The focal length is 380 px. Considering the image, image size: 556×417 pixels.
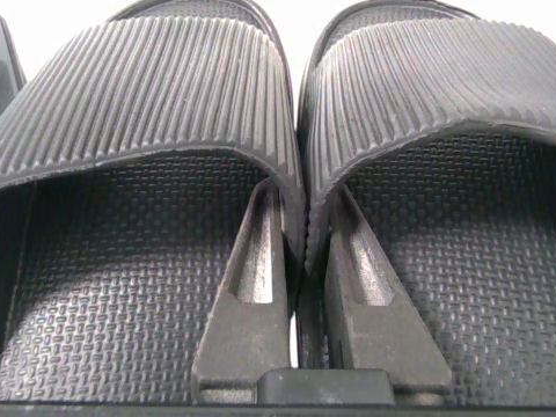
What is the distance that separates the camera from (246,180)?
12.1cm

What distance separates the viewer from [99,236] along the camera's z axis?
0.11 meters

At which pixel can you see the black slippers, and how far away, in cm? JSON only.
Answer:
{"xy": [136, 174], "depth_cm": 11.8}

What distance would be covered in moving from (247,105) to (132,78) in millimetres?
27

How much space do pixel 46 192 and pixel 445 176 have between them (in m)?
0.12

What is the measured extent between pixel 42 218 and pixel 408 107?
101 millimetres

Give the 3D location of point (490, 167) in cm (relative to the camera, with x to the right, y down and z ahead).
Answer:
(6.9, -1.3, 12.3)

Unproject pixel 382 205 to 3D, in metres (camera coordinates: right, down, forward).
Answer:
(0.032, -0.001, 0.116)

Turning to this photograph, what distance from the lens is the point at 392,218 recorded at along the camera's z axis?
0.376 ft

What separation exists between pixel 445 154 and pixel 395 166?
0.02 metres

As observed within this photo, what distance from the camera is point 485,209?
11.7 cm

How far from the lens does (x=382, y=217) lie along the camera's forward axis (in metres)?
0.12

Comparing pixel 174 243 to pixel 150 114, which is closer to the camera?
pixel 150 114

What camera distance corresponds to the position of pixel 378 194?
4.63 inches

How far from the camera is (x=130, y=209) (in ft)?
0.38

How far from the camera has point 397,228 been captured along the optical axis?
0.11 meters

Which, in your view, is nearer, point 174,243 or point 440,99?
point 440,99
